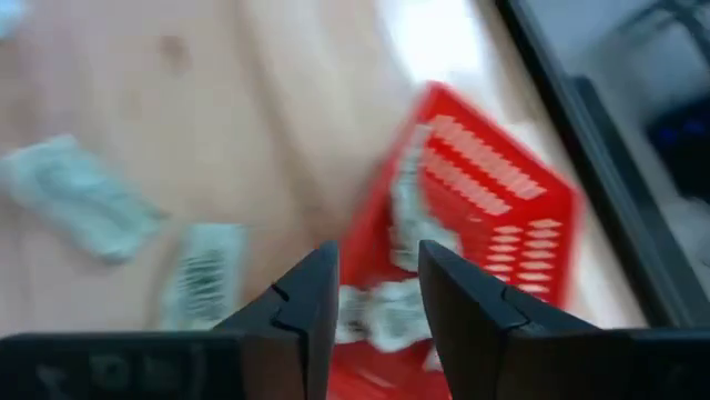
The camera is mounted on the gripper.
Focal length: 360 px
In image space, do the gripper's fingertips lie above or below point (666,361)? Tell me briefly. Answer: In the picture, the gripper's fingertips are above point (666,361).
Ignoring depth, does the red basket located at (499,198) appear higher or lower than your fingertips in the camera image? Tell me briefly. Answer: The red basket located at (499,198) is higher in the camera image.
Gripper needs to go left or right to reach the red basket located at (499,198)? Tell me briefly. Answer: My answer: right.
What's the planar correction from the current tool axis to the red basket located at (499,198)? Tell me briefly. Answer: Move 8.1 cm to the right and 2.4 cm down.
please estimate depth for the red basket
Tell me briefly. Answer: Roughly 22.6 cm from the viewpoint.
